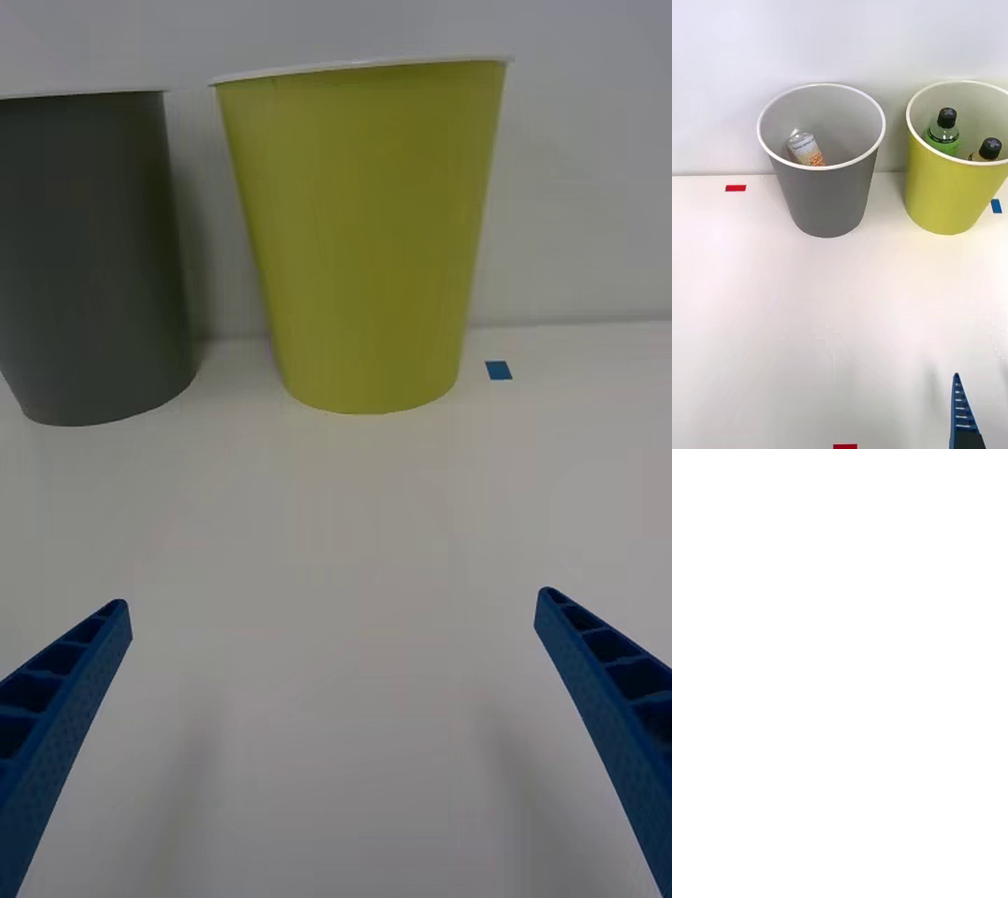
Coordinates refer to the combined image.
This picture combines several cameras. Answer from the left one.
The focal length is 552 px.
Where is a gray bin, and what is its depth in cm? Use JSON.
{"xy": [90, 267], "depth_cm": 38.4}
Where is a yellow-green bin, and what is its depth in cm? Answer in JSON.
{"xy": [368, 240], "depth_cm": 35.5}
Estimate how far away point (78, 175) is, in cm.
35.0
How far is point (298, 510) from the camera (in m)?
0.342
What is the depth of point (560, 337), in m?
0.539
